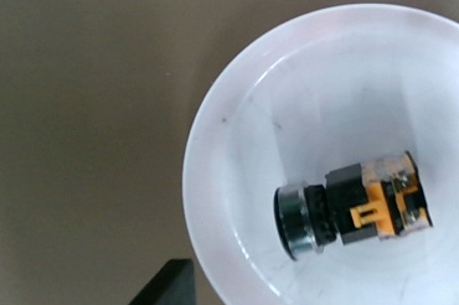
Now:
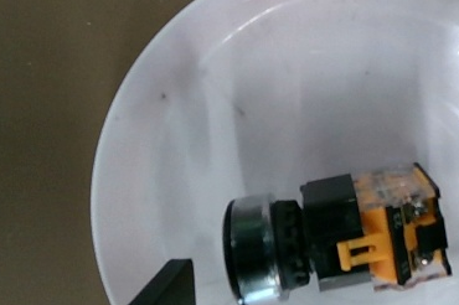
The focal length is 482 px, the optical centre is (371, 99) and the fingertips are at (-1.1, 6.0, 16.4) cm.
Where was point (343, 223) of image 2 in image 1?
[354, 195]
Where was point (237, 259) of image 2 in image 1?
[285, 226]
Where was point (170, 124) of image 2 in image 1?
[230, 139]
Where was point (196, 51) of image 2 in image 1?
[243, 87]
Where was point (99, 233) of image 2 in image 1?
[191, 221]
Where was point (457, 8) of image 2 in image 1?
[423, 39]
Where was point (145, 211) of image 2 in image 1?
[219, 202]
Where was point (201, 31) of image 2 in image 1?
[245, 73]
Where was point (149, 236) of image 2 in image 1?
[224, 220]
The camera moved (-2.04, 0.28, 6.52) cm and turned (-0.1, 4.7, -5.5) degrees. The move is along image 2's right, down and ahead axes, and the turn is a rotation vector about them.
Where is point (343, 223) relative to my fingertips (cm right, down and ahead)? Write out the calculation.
Match in image 1: (354, 195)
Lens distortion: small
Without the rotation = (354, 195) rotated by (0.1, -4.7, 5.5) degrees = (305, 191)
Parallax in x = 305 − 343 = -38 px
Pixels from centre = 305 − 371 = -66 px
Depth = (focal length × move right − pixels from centre × move ahead) / parallax = (482 × (-2.04) − (-66) × 6.52) / (-38) = (-983.28 − (-430.32)) / (-38) = -552.96 / (-38) = 14.6 cm
Right of the camera = (x − centre x) × depth / focal length = (343 − 371) × 14.6 / 482 = -0.8 cm
Down from the camera = (y − centre y) × depth / focal length = (223 − 99) × 14.6 / 482 = 3.8 cm
From the fingertips = (right, down, depth) − fingertips = (-0.8, 3.8, 14.6) − (-1.1, 6.0, 16.4) = (0.3, -2.2, -1.8) cm
If I closed now, would that point be between the fingertips? no
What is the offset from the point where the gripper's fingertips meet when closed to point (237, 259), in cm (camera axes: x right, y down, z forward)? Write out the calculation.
Match in image 1: (285, 226)
Lens distortion: small
Without the rotation = (285, 226) rotated by (0.1, -4.7, 5.5) degrees = (232, 217)
Parallax in y = 217 − 259 = -42 px
Pixels from centre = 217 − 99 = 118 px
Depth = (focal length × move down − pixels from centre × move ahead) / parallax = (482 × 0.28 − 118 × 6.52) / (-42) = (134.96 − 769.36) / (-42) = -634.4 / (-42) = 15.1 cm
Right of the camera = (x − centre x) × depth / focal length = (237 − 371) × 15.1 / 482 = -4.2 cm
Down from the camera = (y − centre y) × depth / focal length = (259 − 99) × 15.1 / 482 = 5.0 cm
From the fingertips = (right, down, depth) − fingertips = (-4.2, 5.0, 15.1) − (-1.1, 6.0, 16.4) = (-3.1, -1.0, -1.3) cm
If I closed now, would that point be between the fingertips? maybe
